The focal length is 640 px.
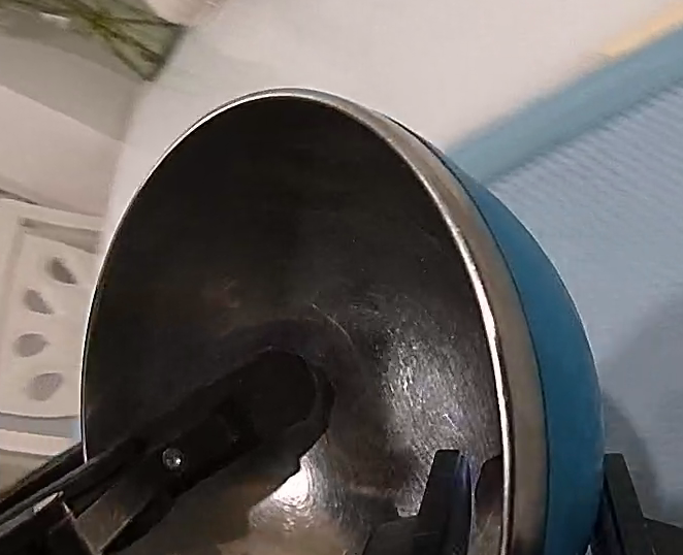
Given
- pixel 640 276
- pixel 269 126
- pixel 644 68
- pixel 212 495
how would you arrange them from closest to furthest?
pixel 269 126 < pixel 212 495 < pixel 640 276 < pixel 644 68

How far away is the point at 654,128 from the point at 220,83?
532mm

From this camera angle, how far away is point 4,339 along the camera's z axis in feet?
2.582

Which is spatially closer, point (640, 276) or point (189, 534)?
point (189, 534)

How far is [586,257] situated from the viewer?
245mm

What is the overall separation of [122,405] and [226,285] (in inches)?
1.72

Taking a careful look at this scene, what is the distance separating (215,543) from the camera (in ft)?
0.490

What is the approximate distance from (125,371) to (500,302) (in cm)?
11.2

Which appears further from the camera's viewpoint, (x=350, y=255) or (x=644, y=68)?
(x=644, y=68)

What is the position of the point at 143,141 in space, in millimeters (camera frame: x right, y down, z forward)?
(-275, -181, 825)

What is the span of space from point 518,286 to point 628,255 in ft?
0.545

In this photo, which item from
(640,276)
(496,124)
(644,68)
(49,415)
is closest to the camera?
(640,276)

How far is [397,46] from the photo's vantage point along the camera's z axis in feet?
1.401

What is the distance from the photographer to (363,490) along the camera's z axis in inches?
5.96

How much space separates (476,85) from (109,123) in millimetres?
732

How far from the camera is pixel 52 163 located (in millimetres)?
951

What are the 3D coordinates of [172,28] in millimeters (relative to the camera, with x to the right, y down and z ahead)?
(-270, -365, 882)

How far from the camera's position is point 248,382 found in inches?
6.00

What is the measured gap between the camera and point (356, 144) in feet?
0.413

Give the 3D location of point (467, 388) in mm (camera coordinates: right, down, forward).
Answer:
(27, 24, 132)

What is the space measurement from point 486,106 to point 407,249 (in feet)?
0.756

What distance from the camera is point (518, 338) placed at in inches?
3.26

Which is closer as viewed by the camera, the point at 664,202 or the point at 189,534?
the point at 189,534
